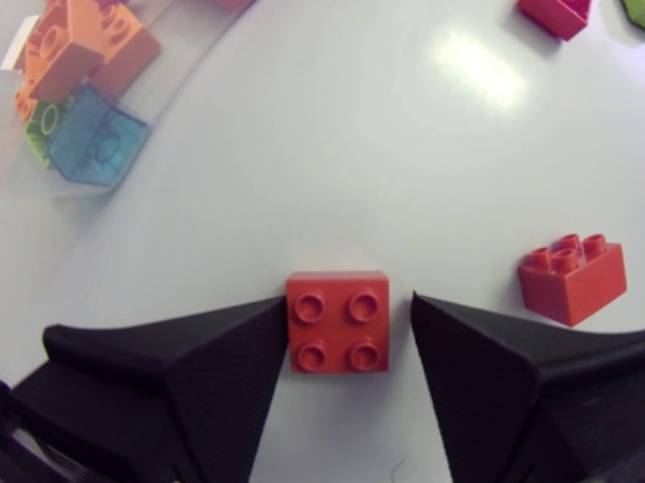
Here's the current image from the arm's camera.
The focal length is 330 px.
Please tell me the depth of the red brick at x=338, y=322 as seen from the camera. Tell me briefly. About 96 millimetres.
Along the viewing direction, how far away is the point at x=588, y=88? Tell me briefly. Close to 106 millimetres.
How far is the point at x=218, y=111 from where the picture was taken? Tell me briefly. 118 millimetres from the camera.
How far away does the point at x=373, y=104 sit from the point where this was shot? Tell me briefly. I'd estimate 114 millimetres.
